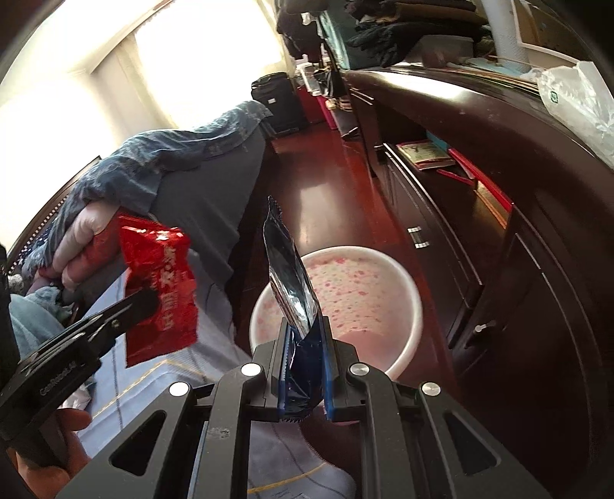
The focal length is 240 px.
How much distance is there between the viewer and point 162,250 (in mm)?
143

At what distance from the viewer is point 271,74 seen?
6.256 ft

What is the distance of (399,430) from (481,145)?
0.921 feet

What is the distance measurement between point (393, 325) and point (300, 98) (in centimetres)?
255.1

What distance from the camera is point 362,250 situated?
0.33m

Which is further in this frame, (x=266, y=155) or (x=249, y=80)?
(x=249, y=80)

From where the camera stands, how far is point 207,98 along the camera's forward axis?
219.7 centimetres

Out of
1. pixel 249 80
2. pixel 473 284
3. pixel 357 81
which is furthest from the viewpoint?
pixel 249 80

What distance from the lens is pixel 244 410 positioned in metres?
0.06

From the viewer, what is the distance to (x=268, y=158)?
1731 millimetres

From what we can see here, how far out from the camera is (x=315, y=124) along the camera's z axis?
7.584 ft

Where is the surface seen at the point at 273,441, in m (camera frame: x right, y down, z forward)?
(-0.048, 0.279, 0.290)

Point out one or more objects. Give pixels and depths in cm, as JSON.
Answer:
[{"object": "red wrapper", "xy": [161, 292], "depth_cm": 14.5}, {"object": "bin", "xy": [411, 292], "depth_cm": 25.9}]

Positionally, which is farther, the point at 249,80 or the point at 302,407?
the point at 249,80

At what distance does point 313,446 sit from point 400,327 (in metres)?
0.42

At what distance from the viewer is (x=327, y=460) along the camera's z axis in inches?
17.77

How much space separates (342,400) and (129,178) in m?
0.62

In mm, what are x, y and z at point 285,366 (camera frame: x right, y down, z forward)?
(-7, 39, 83)
